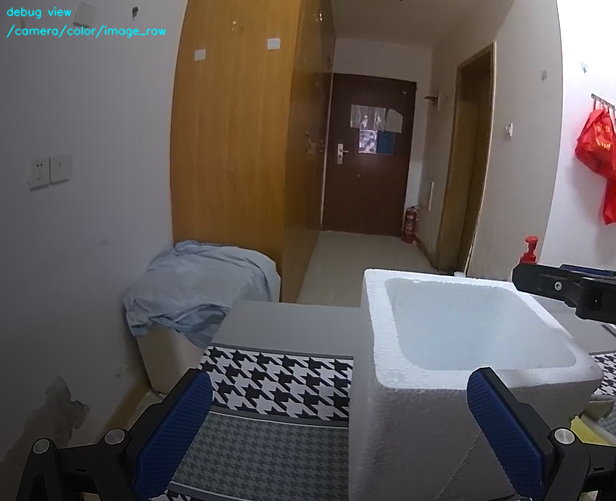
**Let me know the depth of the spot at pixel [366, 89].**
3.44 m

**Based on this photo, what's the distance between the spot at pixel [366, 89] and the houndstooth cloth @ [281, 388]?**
3.84 m

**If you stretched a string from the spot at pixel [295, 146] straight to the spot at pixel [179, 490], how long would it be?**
1.58 m

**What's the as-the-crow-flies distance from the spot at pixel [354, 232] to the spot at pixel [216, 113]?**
2.92 m

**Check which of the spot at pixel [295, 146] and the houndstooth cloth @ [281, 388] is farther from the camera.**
the spot at pixel [295, 146]

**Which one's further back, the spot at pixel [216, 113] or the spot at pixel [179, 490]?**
the spot at pixel [216, 113]

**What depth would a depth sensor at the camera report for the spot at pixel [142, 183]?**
1.19 m

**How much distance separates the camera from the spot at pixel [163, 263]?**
1.33 m

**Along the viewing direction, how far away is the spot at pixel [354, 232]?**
4.00 m

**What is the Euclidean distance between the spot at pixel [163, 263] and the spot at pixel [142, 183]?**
0.38 m

